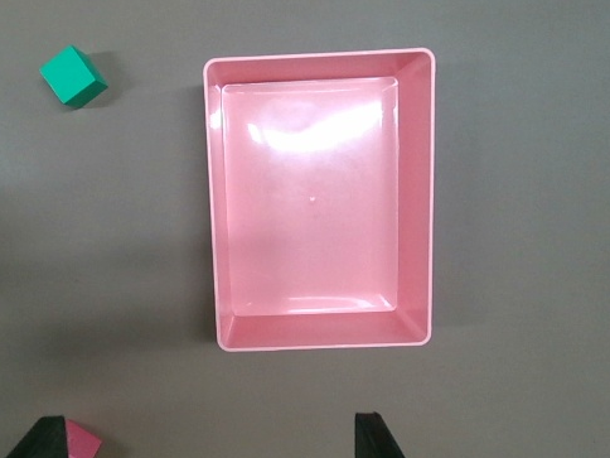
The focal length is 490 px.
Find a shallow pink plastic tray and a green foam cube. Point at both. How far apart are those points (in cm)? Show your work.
Shallow pink plastic tray: pixel (320, 139), depth ≈ 61.2 cm
Green foam cube: pixel (71, 73), depth ≈ 56.2 cm
Gap in the image plane ≈ 30.4 cm
Depth gap = 61.2 - 56.2 = 5.0 cm
Straight-line distance = √(gap in the image plane² + depth gap²) = √(30.4² + 5.0²) = 30.8 cm
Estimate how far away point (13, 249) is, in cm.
65.2
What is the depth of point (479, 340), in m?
0.647
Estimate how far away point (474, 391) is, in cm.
66.0
